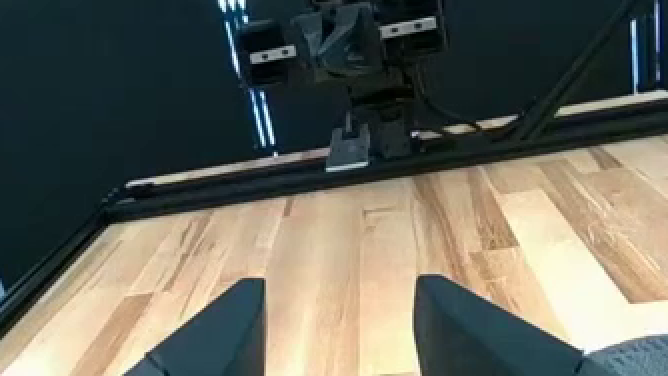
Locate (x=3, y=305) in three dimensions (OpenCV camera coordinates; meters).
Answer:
(-0.314, 0.111, 0.589)

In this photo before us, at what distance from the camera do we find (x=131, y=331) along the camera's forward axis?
52.1 cm

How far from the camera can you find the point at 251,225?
2.310 ft

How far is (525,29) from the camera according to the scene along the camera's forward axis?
137.8 cm

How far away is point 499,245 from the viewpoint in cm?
54.8

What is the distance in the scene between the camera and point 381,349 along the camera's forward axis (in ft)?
1.435

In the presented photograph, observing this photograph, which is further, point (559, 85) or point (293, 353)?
point (559, 85)

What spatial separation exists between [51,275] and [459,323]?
0.663m

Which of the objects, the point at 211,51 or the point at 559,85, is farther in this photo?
the point at 211,51

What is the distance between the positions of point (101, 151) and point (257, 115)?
16.53 inches

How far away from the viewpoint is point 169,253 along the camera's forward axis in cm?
67.1

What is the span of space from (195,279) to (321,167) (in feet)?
0.855

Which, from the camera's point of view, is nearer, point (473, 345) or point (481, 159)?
point (473, 345)

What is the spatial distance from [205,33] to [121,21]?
0.661 ft

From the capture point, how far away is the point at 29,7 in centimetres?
148.6

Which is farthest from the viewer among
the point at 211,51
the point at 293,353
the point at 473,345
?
the point at 211,51

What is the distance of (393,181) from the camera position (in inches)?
29.62

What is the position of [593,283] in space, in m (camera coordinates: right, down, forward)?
(0.181, 0.067, 0.467)

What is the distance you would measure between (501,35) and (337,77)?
3.028ft

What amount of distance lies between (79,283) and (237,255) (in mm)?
166

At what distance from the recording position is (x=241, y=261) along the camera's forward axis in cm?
61.9

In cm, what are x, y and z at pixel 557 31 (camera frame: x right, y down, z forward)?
(45.7, -32.4, 137.5)

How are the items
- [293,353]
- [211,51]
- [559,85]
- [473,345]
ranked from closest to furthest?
[473,345]
[293,353]
[559,85]
[211,51]
